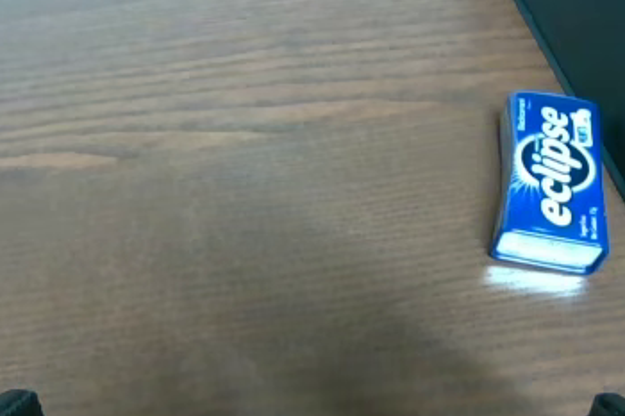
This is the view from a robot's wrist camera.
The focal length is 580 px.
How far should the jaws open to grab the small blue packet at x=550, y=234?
Probably around 3.7 centimetres.
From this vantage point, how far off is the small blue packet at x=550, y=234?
Looks like 21.0 centimetres.
